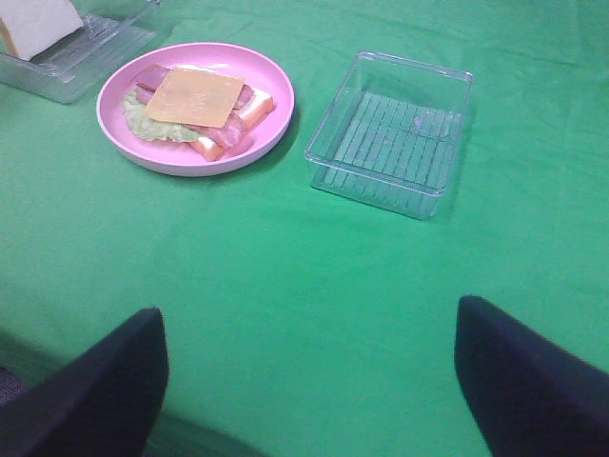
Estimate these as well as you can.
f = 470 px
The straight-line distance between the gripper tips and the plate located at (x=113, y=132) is 42.4 cm.
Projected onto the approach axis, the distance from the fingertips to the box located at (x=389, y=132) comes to 42.0 cm.
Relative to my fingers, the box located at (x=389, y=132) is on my right.
